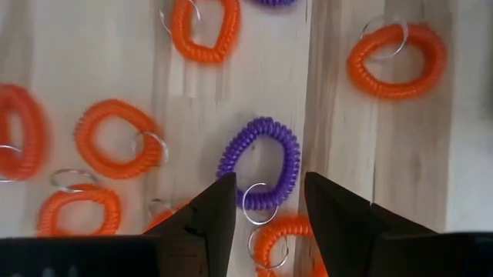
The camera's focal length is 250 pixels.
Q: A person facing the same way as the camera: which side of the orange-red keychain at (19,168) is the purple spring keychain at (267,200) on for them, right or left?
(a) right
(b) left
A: (a)
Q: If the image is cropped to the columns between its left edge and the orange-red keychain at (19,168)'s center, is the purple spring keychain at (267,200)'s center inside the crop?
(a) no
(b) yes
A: (a)
